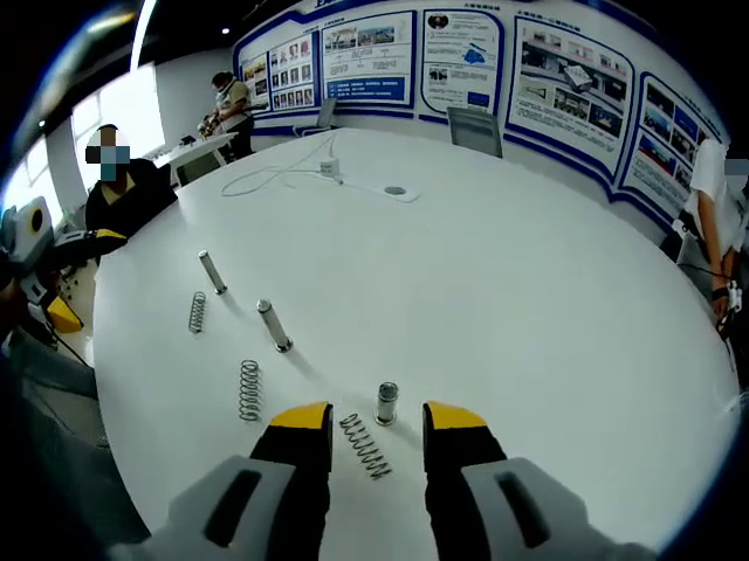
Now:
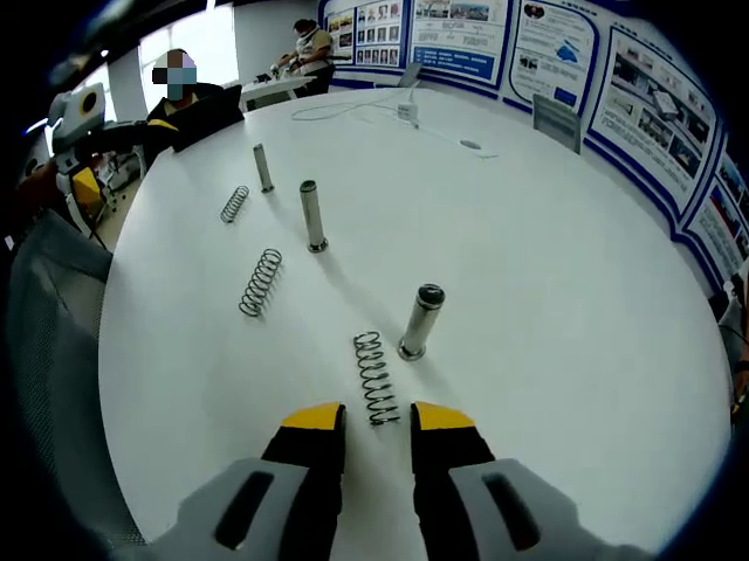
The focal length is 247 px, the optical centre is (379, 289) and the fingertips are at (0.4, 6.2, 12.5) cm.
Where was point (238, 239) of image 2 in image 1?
[211, 348]
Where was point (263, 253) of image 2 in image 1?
[242, 364]
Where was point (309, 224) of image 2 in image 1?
[272, 332]
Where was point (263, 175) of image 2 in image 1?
[214, 278]
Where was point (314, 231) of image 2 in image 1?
[278, 336]
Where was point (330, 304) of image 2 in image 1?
[311, 396]
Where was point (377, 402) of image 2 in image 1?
[371, 463]
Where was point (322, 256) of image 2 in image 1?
[290, 354]
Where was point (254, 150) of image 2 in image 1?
[201, 256]
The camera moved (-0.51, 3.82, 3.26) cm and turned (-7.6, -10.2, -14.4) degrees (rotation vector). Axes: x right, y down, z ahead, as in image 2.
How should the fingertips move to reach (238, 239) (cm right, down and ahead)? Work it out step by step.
In image 1: (211, 348)
Lens distortion: too large to triangulate
Depth ≈ 19.7 cm
Right of the camera ≈ -12.9 cm
Down from the camera ≈ -4.7 cm
From the fingertips = (right, down, depth) − fingertips = (-12.9, -4.7, 19.7) − (0.4, 6.2, 12.5) = (-13.3, -10.9, 7.2) cm
Would the fingertips close on that exact spot? no
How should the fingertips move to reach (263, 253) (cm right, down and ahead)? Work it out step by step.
In image 1: (242, 364)
Lens distortion: too large to triangulate
Depth ≈ 17.0 cm
Right of the camera ≈ -8.7 cm
Down from the camera ≈ -2.8 cm
From the fingertips = (right, down, depth) − fingertips = (-8.7, -2.8, 17.0) − (0.4, 6.2, 12.5) = (-9.1, -9.0, 4.5) cm
Would the fingertips close on that exact spot? no
